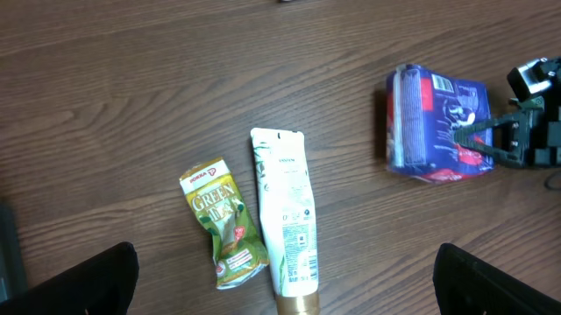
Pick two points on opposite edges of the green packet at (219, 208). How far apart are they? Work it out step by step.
Actual size ≈ 12.7 cm
Opposite edges: (204, 164), (245, 280)
Size in pixels = √((245 - 204)² + (280 - 164)²) = 123 px
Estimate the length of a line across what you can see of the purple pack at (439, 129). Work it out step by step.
Actual size ≈ 12.6 cm
Opposite edges: (439, 74), (440, 182)
Size in pixels = √((440 - 439)² + (182 - 74)²) = 108 px
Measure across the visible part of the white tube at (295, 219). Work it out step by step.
Actual size ≈ 5.9 cm
Opposite edges: (261, 223), (314, 218)
Size in pixels = √((314 - 261)² + (223 - 218)²) = 53 px
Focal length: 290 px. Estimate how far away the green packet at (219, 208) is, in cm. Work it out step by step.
Depth = focal length · actual size / size in pixels = 290 · 12.7 / 123 = 29.9 cm
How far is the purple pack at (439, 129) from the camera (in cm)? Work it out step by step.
Depth = focal length · actual size / size in pixels = 290 · 12.6 / 108 = 33.8 cm
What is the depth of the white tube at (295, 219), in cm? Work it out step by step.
Depth = focal length · actual size / size in pixels = 290 · 5.9 / 53 = 32.3 cm
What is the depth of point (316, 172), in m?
0.36
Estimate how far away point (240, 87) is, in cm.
36.7
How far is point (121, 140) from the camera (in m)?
0.34
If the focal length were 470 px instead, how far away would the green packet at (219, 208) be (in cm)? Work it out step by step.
Depth = focal length · actual size / size in pixels = 470 · 12.7 / 123 = 48.5 cm
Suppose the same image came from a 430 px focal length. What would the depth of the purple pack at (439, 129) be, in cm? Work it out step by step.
Depth = focal length · actual size / size in pixels = 430 · 12.6 / 108 = 50.2 cm
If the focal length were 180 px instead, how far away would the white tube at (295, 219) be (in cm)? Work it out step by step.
Depth = focal length · actual size / size in pixels = 180 · 5.9 / 53 = 20.0 cm
